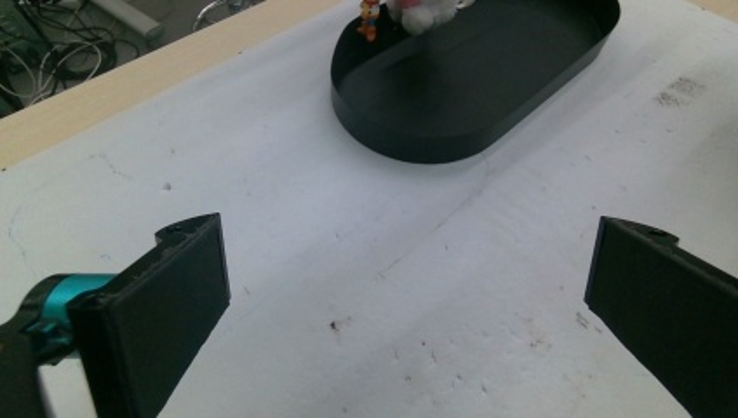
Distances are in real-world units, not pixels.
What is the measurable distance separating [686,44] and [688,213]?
205 mm

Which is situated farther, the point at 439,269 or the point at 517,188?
the point at 517,188

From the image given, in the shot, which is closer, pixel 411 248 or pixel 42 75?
pixel 411 248

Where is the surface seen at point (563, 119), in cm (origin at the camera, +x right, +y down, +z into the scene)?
(15.8, -7.3, 30.7)

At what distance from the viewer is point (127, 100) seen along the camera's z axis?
33.3cm

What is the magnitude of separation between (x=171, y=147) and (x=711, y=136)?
0.42 meters

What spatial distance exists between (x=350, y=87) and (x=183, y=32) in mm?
1354

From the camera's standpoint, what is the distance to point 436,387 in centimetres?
20.3

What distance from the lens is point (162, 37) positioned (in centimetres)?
134.2

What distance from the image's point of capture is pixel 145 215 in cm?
25.4

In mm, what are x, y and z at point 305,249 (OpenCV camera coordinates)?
(-41, 26, 243)

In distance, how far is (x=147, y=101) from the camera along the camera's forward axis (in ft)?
1.01

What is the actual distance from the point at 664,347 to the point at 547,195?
0.21m

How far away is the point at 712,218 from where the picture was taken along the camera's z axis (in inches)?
10.26

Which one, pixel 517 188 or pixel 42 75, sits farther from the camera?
pixel 42 75

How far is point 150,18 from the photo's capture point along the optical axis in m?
1.30

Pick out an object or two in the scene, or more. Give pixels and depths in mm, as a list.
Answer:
- tray [470, 87]: 321 mm

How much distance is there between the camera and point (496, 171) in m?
0.28
